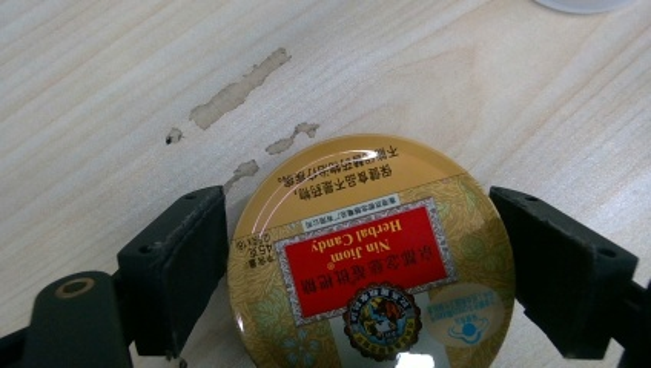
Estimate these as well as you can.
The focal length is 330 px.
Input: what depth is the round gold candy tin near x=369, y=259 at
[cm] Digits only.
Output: 8.1
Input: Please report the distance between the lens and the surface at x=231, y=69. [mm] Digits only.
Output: 112
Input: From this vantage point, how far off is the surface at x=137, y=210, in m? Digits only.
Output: 0.108
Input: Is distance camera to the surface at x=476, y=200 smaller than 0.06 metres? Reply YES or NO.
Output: NO
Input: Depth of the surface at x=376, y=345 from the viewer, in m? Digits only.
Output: 0.079
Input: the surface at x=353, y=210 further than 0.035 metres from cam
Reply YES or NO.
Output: YES
